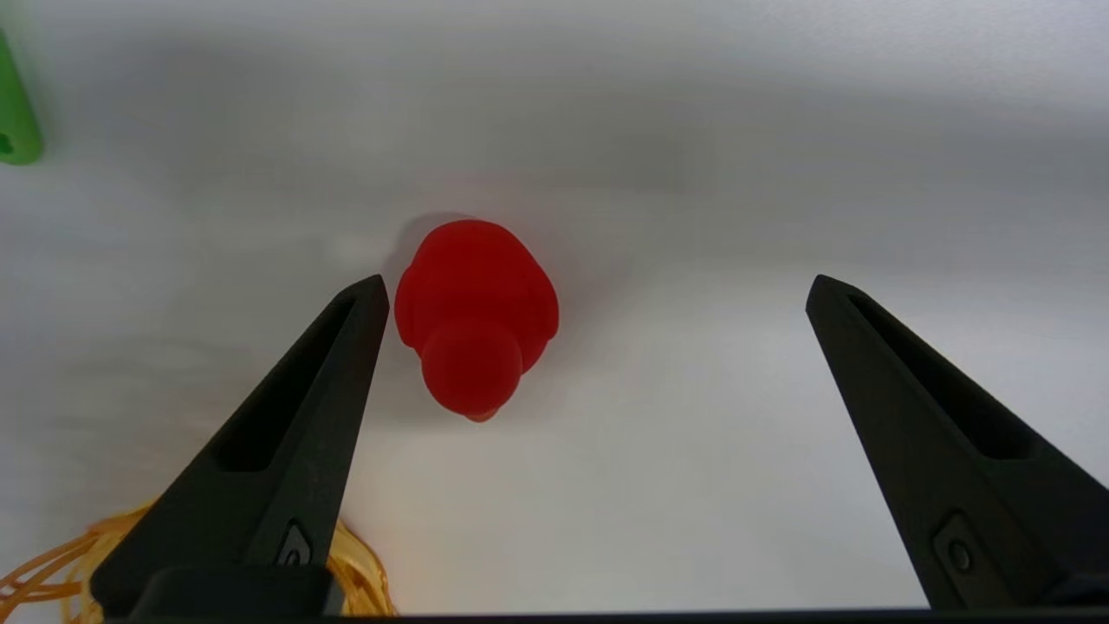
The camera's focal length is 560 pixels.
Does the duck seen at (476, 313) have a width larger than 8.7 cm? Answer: no
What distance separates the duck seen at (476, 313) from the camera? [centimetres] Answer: 14.9 cm
